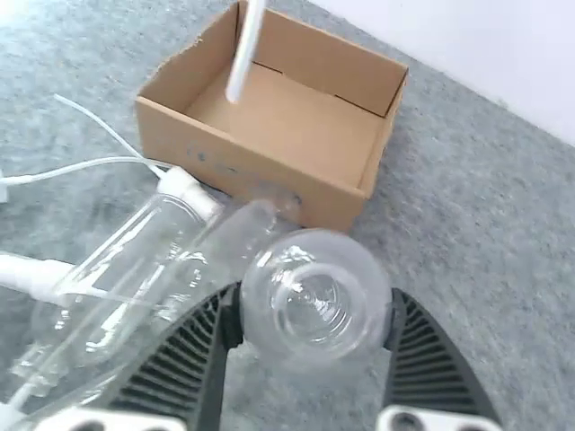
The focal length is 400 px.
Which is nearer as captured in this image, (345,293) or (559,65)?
(345,293)

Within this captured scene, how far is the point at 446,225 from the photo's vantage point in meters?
0.306

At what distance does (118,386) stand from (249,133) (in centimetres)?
26.9

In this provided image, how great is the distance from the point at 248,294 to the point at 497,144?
34.2 cm

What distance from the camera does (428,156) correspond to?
35.0 centimetres

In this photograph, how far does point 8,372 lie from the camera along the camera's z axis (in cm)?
19.8

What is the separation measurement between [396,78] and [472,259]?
0.530 feet

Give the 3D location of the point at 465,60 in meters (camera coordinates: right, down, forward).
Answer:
(0.186, -0.171, 0.445)

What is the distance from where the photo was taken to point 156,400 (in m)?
0.083

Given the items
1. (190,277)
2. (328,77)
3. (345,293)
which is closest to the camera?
(345,293)

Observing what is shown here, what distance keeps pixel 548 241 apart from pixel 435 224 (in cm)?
9.5

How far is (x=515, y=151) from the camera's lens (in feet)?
1.246

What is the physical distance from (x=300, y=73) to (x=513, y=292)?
252 mm

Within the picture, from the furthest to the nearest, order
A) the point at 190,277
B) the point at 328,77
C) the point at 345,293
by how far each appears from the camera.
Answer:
the point at 328,77 > the point at 190,277 > the point at 345,293

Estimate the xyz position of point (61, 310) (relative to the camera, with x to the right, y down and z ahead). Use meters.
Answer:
(-0.124, 0.050, 0.216)

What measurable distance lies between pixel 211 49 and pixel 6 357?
0.829 ft

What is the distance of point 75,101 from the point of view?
29.3 cm

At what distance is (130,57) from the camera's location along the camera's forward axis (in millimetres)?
330

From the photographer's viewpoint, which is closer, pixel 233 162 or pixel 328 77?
pixel 233 162

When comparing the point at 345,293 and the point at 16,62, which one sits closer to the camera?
the point at 345,293

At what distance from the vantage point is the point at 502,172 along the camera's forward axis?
355 mm

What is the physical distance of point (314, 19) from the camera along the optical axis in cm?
46.2

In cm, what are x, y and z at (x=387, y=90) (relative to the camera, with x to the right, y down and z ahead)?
(8.0, -11.0, 35.3)
